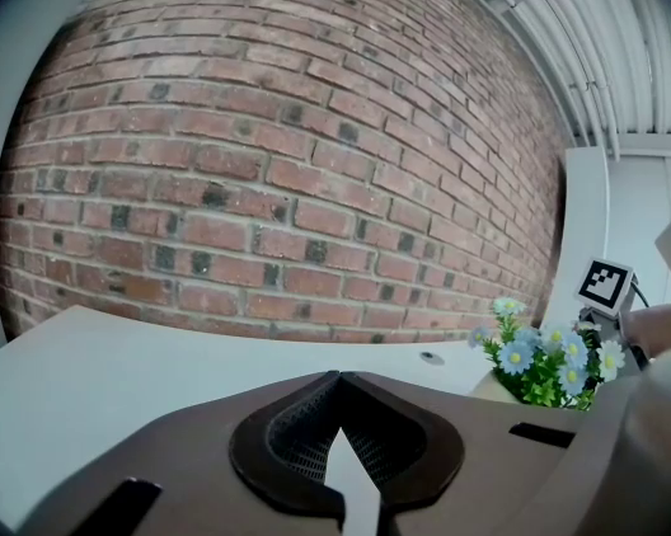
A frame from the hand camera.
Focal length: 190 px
1. In this picture, how far from the camera is pixel (261, 292)? Give it in centimeters.
32.7 centimetres, roughly.
2. What's the distance to pixel (224, 352) from the camera position? Give it in centimeters.
Pixel (224, 352) sits about 25.6 centimetres away.
3. From the camera's point of view, is pixel (491, 301) more than 30 centimetres away? Write 1 for yes and 0 for no.
1
4. Please identify which of pixel (313, 201) and pixel (334, 339) is nearest the camera.
Pixel (313, 201) is in front.
